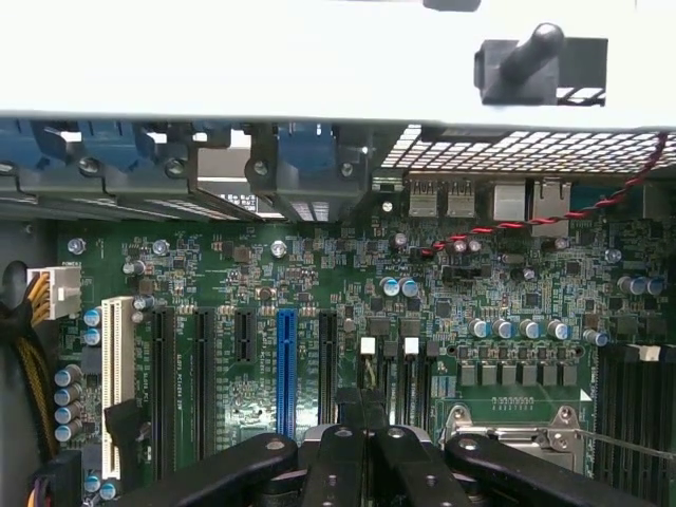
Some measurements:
From the lens, the spot at (578, 439) is about 8.4 inches away.
The depth of the motherboard located at (318, 274) is 8.3 inches.
The z-distance from the camera to the spot at (643, 115) is 2.4 inches.
Going straight from the spot at (146, 126) to the motherboard located at (318, 274) covers 5.1 inches.
The spot at (52, 383) is at a depth of 7.9 inches.
